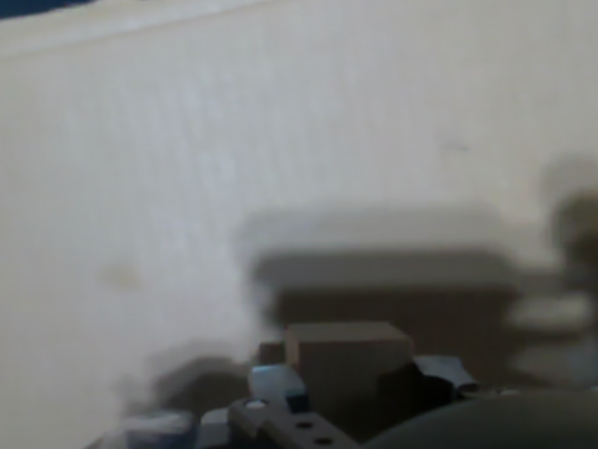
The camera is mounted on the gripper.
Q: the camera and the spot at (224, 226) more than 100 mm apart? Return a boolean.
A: true
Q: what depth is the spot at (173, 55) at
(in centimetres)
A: about 29.8 cm
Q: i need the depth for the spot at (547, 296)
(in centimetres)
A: about 31.6 cm
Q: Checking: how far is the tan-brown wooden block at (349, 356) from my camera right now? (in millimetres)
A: about 183 mm
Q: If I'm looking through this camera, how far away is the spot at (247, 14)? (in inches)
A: about 11.8 in
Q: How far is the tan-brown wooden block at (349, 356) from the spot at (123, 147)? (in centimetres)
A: about 15.1 cm
